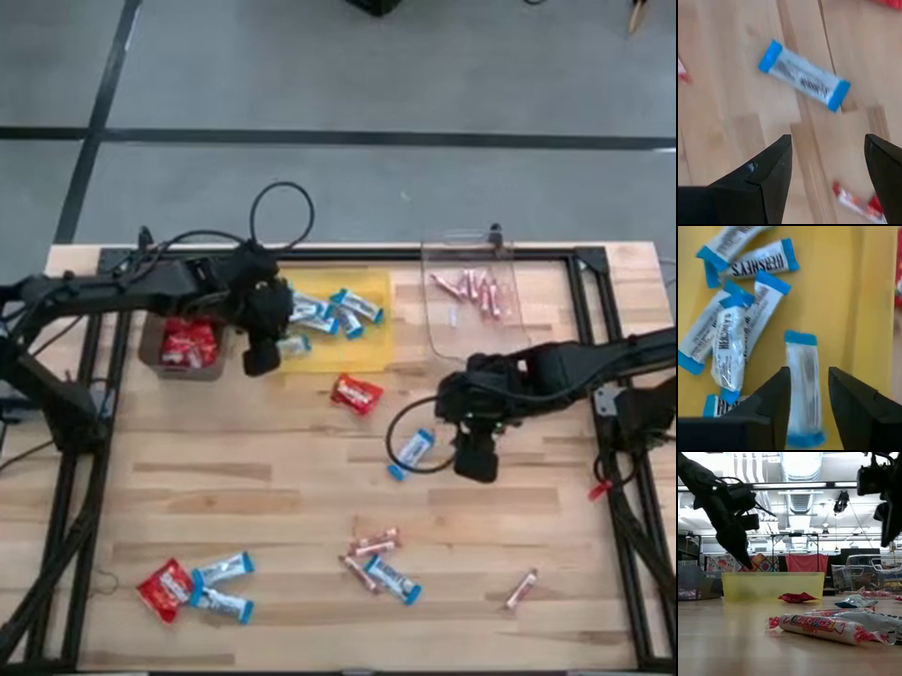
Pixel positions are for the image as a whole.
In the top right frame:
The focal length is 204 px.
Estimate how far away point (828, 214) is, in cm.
21.3
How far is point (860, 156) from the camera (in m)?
0.212
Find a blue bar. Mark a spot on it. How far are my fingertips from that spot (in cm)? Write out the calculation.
Where the fingertips would meet: at (834, 145), depth ≈ 10.9 cm
Blue bar: at (803, 76), depth ≈ 20.2 cm
Ahead = object depth - fingertip depth = 20.2 - 10.9 = 9.3 cm
Right of the fingertips ≈ -2.1 cm
Down from the fingertips ≈ -5.3 cm
Total distance = sqrt(ahead^2 + right^2 + down^2) = sqrt(9.3^2 + (-2.1)^2 + (-5.3)^2) = 10.9 cm
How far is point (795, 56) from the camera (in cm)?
20.4
